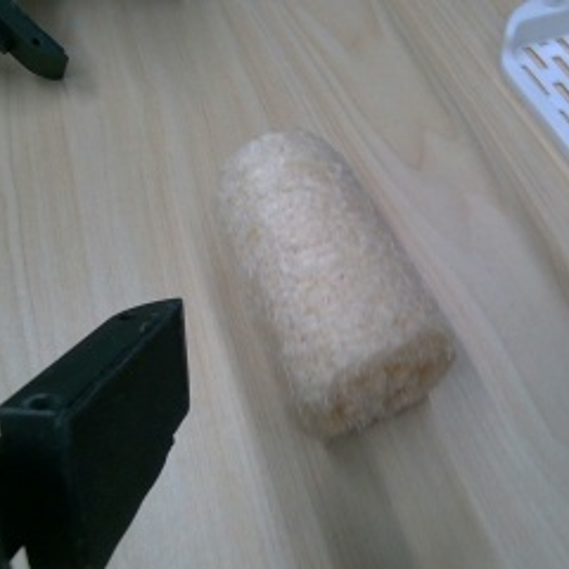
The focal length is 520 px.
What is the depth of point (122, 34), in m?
0.254
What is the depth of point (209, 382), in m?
0.164
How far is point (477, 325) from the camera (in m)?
0.174
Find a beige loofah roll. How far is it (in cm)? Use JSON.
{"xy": [347, 302], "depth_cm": 12.5}
